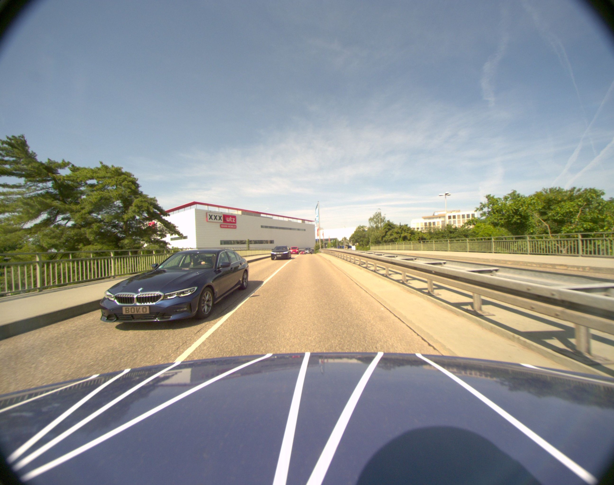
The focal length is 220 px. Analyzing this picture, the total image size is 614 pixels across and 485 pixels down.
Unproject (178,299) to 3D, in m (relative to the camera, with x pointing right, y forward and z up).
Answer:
(-2.40, 3.99, -1.02)

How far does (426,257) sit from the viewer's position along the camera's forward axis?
18376mm

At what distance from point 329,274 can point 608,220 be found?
69.6ft

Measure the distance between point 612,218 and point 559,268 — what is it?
1277 cm

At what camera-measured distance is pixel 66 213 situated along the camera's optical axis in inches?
591

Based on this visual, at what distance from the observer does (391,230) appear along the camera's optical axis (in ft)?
123

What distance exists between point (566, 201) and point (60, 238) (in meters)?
37.8

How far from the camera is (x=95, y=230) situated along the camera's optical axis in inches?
559

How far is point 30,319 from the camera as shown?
14.8ft

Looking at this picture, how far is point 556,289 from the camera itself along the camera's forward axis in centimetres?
609

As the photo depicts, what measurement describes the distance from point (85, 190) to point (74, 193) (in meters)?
0.75

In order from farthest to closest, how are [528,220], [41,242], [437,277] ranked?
[528,220]
[41,242]
[437,277]

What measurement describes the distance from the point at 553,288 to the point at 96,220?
24179 mm

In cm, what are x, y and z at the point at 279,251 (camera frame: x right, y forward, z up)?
(-303, 2254, -71)

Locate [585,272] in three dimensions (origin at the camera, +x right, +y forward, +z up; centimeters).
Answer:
(1064, 828, -105)

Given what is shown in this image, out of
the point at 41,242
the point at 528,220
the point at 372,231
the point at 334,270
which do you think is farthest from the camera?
the point at 372,231

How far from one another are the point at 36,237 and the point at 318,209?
39695 millimetres

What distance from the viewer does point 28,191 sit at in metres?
15.2

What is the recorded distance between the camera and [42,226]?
611 inches

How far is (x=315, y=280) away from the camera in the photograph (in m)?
9.26

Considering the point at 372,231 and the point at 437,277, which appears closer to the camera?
the point at 437,277

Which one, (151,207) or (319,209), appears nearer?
(151,207)

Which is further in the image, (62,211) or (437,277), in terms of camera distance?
(62,211)
